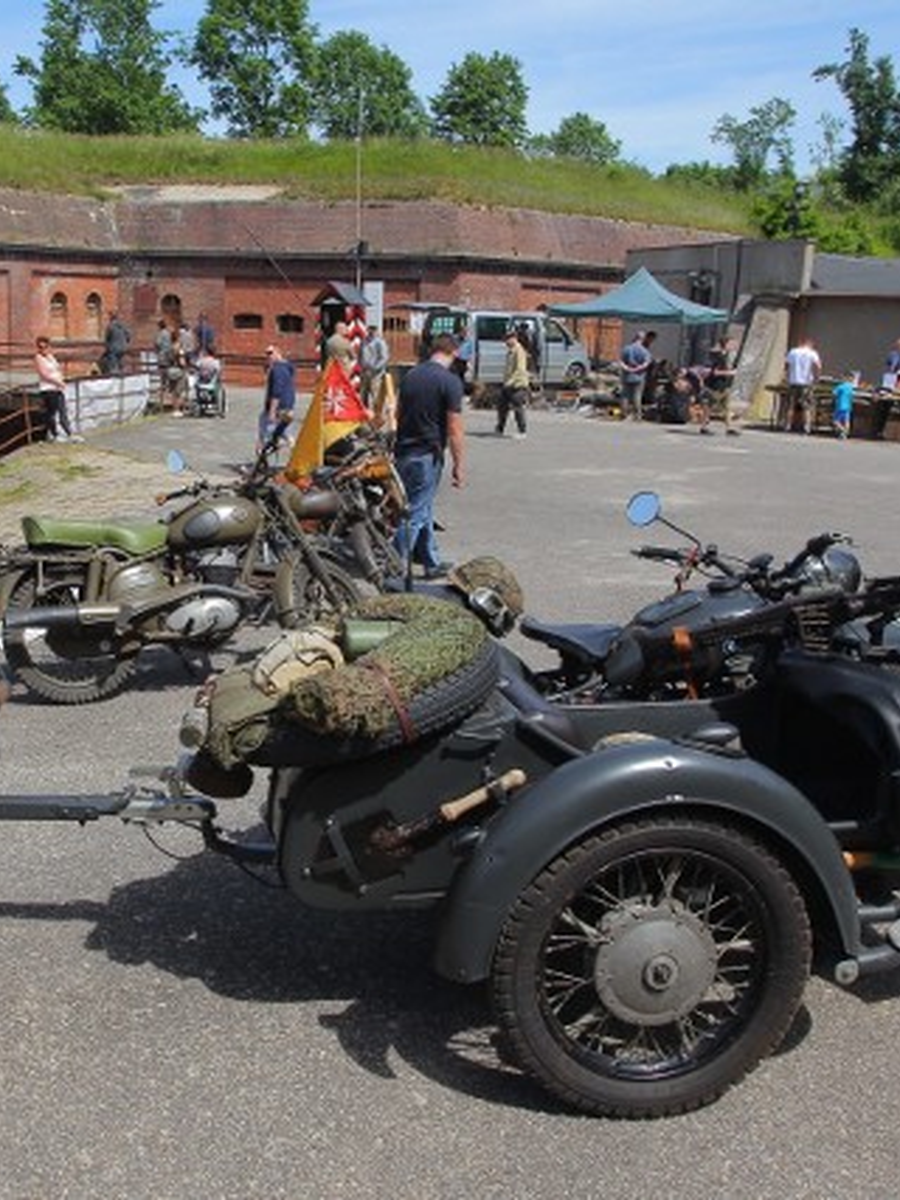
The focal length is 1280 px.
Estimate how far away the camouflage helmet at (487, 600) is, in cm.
464.5
